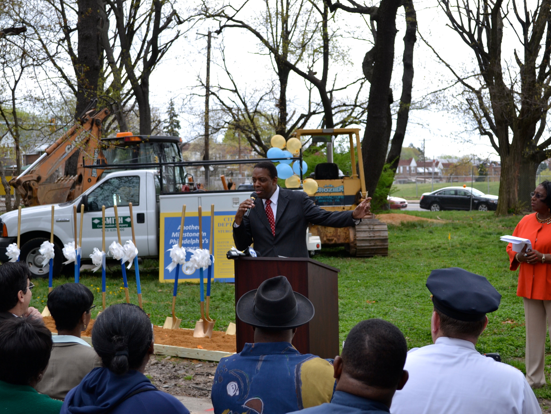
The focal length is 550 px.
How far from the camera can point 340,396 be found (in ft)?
5.28

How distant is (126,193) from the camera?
10579 mm

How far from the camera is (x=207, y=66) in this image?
1016 inches

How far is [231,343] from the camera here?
631 cm

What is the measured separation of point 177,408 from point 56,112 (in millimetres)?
12109

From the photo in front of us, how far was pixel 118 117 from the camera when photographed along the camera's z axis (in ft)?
66.1

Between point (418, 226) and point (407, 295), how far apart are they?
10.3 meters

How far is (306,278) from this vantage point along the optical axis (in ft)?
11.4

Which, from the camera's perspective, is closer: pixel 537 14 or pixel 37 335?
pixel 37 335

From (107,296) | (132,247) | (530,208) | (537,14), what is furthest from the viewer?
(530,208)

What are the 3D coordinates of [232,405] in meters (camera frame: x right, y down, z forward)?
(-0.17, 0.78, 2.17)

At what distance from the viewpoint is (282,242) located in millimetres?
4403

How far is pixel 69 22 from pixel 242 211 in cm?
1919

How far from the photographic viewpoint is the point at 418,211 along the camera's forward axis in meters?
25.8

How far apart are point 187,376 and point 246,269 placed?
215 centimetres

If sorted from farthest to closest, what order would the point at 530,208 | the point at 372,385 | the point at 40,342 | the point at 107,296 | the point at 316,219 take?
1. the point at 530,208
2. the point at 107,296
3. the point at 316,219
4. the point at 40,342
5. the point at 372,385

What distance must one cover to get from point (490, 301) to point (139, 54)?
21.7 m

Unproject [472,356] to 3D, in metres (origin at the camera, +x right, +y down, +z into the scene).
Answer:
(0.74, 0.56, 2.08)

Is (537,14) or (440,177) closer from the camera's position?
(537,14)

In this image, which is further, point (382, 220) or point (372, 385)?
point (382, 220)

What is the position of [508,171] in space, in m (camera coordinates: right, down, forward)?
(8.88, -1.34, 21.12)

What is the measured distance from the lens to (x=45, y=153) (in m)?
12.0

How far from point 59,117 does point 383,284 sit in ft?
25.2
